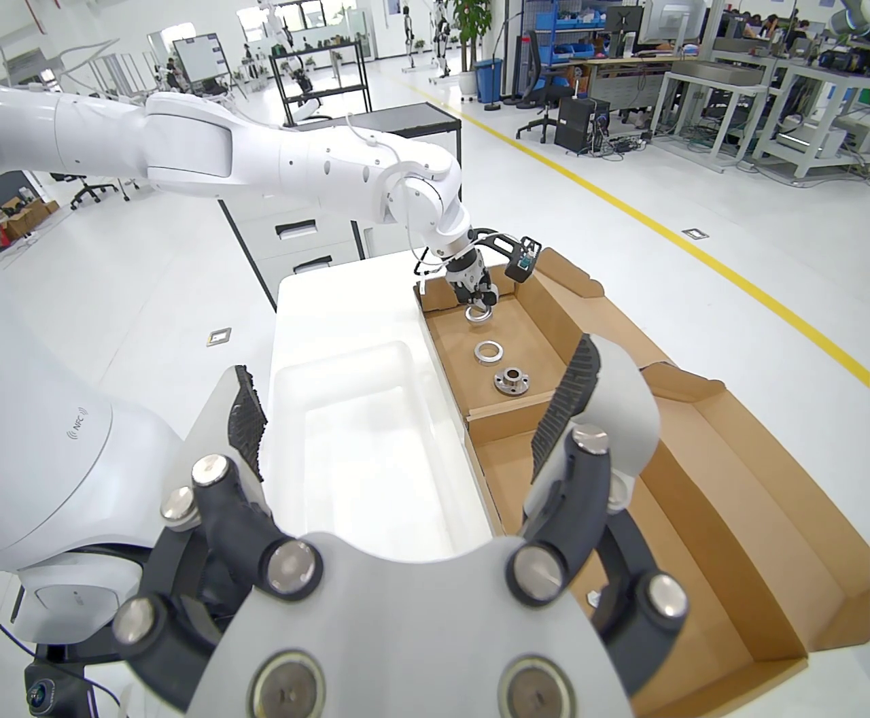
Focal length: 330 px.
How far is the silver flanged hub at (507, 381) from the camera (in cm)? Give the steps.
Real size ~ 5.6 cm
Endpoints: (494, 381), (529, 381)
Apparent size = 529 - 494 = 35 px
Distance from the camera = focal length * real size / apparent size = 330 * 5.6 / 35 = 52.8 cm
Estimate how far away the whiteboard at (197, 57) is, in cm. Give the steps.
Real size ~ 54.7 cm
Endpoints: (180, 62), (222, 52)
Apparent size = sqrt((222 - 180)**2 + (62 - 52)**2) = 43 px
Distance from the camera = focal length * real size / apparent size = 330 * 54.7 / 43 = 419.8 cm
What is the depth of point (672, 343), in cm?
142.6
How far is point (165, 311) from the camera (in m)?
2.01
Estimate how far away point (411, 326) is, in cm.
65.4
